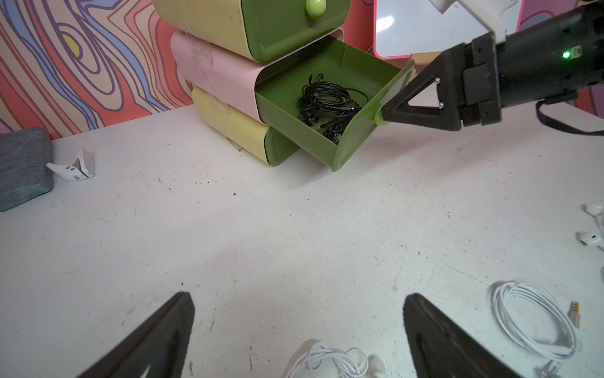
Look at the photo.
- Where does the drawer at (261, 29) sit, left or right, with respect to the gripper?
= left
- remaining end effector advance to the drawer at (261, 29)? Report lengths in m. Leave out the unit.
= 0.197
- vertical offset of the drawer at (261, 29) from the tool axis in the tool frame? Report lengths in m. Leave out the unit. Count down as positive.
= -0.124
